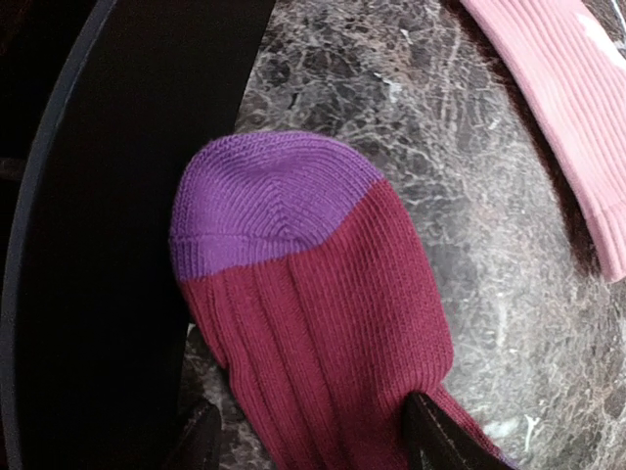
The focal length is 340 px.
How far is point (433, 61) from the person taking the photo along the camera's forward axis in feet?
0.375

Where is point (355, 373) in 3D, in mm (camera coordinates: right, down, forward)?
(15, 40, 91)

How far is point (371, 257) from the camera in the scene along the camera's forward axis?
0.307ft

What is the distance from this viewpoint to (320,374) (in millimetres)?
95

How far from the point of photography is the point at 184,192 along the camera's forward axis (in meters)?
0.083

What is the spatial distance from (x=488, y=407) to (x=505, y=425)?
0.012 metres

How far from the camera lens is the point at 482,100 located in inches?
4.37

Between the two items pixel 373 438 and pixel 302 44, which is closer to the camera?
pixel 373 438

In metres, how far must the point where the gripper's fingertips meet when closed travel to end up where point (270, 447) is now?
0.022

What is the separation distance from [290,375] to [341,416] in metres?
0.021

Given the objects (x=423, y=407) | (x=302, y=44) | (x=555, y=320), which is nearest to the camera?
(x=423, y=407)

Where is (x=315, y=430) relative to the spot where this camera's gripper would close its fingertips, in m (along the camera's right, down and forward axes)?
(0.001, 0.007, 0.001)

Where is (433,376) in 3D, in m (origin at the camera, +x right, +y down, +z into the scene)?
(0.037, 0.040, 0.085)

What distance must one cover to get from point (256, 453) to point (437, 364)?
74mm

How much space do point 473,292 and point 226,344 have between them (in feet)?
0.272

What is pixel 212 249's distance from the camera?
8.9 centimetres

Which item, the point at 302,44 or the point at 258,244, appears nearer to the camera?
the point at 258,244

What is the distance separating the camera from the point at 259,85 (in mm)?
120

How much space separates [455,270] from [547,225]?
0.142 ft

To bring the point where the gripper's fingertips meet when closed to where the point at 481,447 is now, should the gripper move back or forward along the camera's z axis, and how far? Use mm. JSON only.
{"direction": "back", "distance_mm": 37}

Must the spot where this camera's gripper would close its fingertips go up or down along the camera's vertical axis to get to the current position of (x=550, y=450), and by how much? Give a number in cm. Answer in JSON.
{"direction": "down", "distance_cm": 3.5}

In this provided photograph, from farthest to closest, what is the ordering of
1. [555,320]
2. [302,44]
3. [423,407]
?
1. [302,44]
2. [555,320]
3. [423,407]

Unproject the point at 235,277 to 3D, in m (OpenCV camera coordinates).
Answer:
(-0.020, 0.012, 0.095)

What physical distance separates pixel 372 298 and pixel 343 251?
0.62 inches

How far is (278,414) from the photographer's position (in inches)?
3.73

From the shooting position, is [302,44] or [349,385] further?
[302,44]

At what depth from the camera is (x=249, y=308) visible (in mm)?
96
